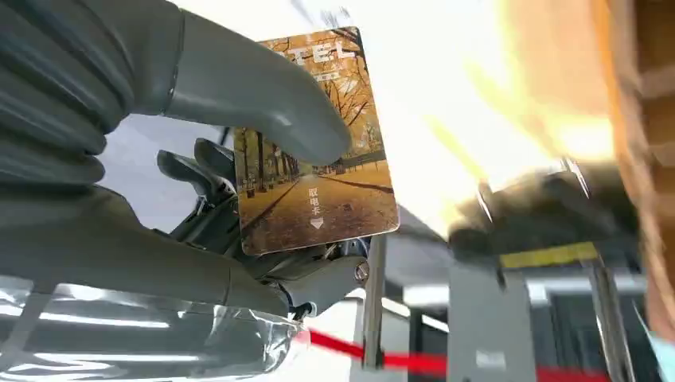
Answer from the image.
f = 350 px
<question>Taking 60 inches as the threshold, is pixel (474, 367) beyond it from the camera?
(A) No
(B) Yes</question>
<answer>(A)</answer>
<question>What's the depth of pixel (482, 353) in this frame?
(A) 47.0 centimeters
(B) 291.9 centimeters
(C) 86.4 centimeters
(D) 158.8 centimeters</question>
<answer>(C)</answer>
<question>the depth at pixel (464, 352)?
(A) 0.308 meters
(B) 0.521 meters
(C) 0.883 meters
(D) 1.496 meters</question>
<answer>(C)</answer>
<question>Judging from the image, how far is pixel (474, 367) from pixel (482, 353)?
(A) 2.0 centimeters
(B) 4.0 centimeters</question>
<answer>(B)</answer>
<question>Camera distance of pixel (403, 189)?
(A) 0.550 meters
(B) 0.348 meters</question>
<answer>(B)</answer>
